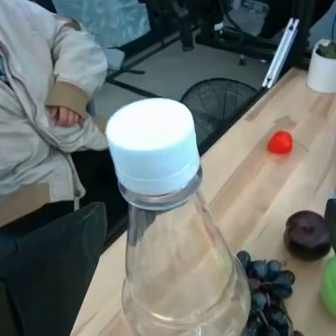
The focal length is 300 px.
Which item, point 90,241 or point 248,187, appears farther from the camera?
point 248,187

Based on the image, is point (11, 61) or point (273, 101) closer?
point (273, 101)

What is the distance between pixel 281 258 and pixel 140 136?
0.327m

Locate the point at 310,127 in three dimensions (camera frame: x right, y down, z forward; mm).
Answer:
(259, -74, 530)

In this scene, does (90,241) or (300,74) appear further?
(300,74)

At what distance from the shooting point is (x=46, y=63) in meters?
0.779

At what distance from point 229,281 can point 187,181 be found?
81 mm

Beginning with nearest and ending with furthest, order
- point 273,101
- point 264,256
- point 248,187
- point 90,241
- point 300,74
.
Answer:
point 90,241
point 264,256
point 248,187
point 273,101
point 300,74

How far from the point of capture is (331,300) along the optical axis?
0.281 m

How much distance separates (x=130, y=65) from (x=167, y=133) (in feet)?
8.900

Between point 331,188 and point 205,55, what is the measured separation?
245.2cm

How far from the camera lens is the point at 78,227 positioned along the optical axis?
0.087 m

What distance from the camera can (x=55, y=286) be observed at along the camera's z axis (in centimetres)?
7.7

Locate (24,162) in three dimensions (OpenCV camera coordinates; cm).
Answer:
(-32.6, -1.2, 72.4)

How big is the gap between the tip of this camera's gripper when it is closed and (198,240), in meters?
0.026

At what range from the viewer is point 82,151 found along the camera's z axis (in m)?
0.856

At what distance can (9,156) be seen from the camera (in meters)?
0.704

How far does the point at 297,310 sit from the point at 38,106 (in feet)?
2.226

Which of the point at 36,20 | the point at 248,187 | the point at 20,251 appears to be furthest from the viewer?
the point at 36,20

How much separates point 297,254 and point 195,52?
8.619 ft

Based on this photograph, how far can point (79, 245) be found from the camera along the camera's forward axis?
88 millimetres

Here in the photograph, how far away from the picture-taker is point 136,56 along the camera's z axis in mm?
2690

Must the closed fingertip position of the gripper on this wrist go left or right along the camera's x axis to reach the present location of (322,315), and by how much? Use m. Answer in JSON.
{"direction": "right", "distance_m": 0.145}

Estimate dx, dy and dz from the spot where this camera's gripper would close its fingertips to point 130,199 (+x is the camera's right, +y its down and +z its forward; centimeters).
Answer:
(-3.4, -0.6, 0.5)

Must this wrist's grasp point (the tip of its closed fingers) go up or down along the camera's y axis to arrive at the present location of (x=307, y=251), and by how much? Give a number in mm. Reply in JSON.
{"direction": "down", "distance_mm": 76}

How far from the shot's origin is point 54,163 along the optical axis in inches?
30.17

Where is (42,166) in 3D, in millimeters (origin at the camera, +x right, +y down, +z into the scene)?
(-296, -4, 747)
